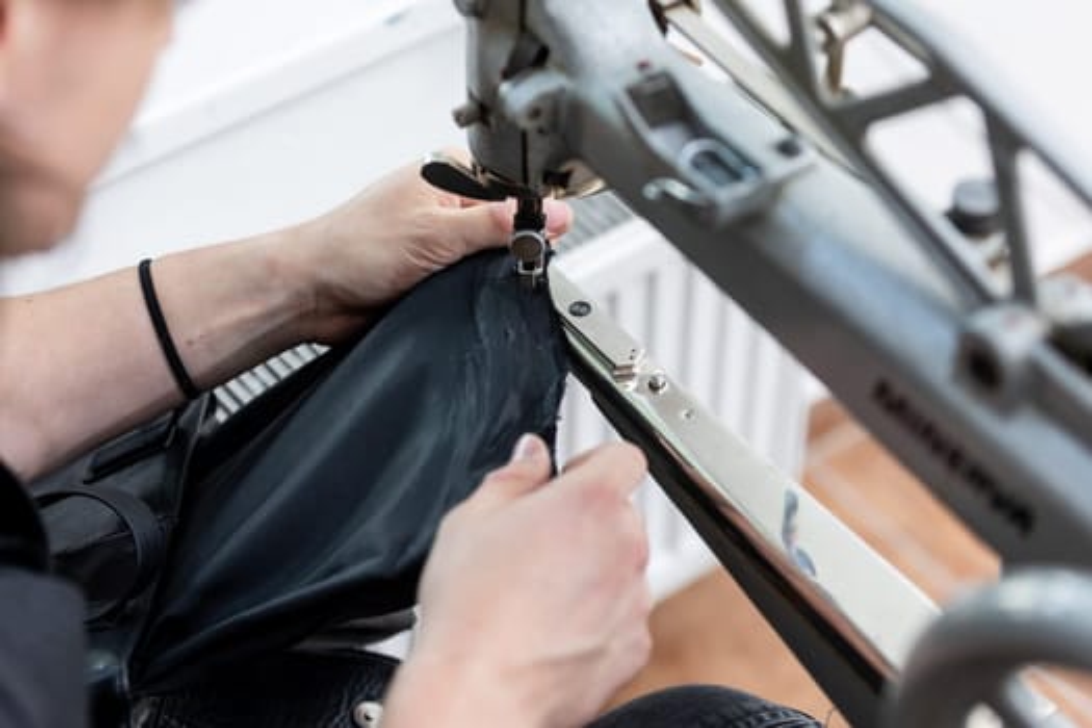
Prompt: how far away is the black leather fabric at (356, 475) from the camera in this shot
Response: 96.8 centimetres

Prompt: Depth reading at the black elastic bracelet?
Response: 104.5 centimetres

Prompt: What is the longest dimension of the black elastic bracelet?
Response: 6.5 centimetres

